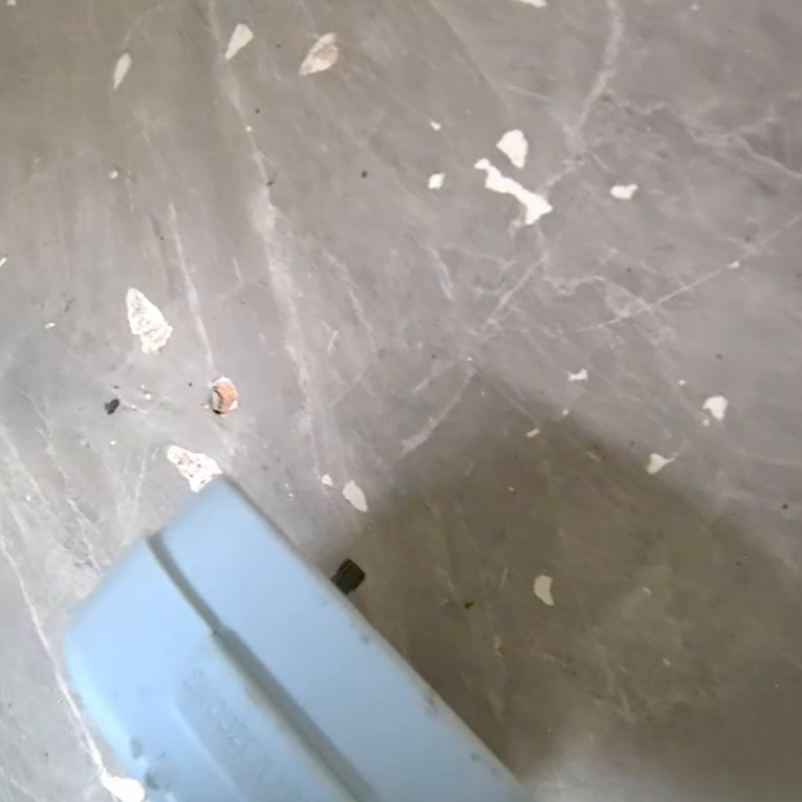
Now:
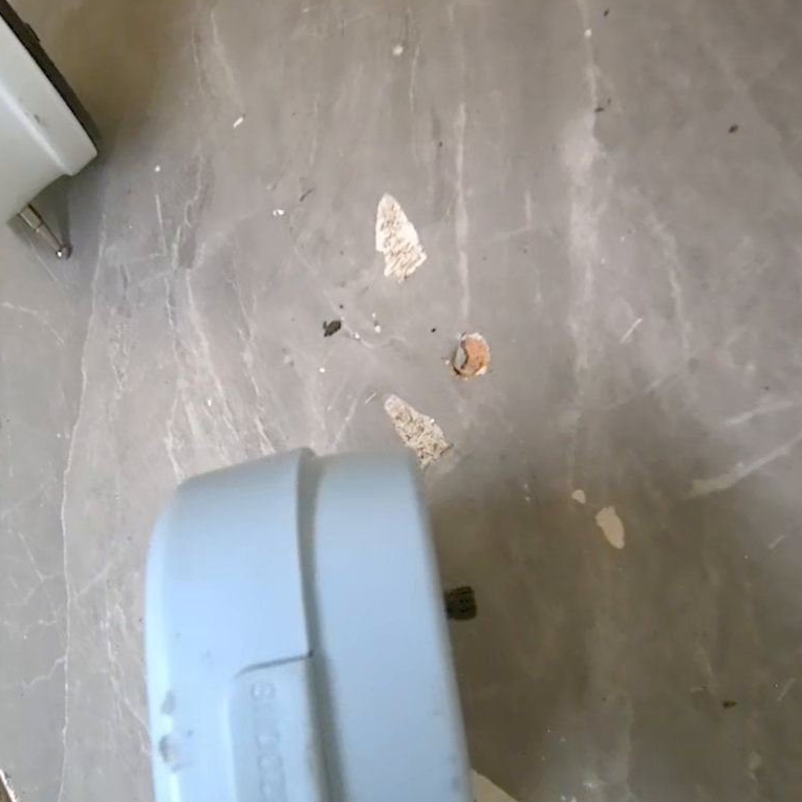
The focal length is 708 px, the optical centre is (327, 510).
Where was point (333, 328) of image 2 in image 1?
[114, 406]
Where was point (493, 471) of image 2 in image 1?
[260, 481]
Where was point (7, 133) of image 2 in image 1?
out of view
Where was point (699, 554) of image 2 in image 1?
[419, 495]
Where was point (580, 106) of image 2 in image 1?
[256, 184]
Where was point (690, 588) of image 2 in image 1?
[420, 524]
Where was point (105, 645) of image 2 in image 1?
out of view
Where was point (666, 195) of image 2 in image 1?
[330, 234]
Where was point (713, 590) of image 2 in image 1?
[436, 520]
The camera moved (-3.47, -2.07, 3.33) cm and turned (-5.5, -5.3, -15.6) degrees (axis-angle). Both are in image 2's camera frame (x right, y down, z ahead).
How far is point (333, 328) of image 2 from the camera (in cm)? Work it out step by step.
In image 1: (114, 406)
Lens distortion: small, but non-square pixels can throw off triangulation
Estimated depth ~ 19.0 cm
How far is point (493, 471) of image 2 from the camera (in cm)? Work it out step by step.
In image 1: (260, 481)
Lens distortion: small
With the camera's turn undone = (260, 481) rotated by (5.5, 5.3, 15.6) degrees = (344, 405)
Disparity in x = 344 - 493 = -149 px
Pixels from centre = 344 - 327 = 17 px
Depth = (focal length * move right - pixels from centre * move ahead) / disparity = (708 * (-3.47) - 17 * 3.33) / (-149) = (-2456.76 - 56.61) / (-149) = -2513.37 / (-149) = 16.9 cm
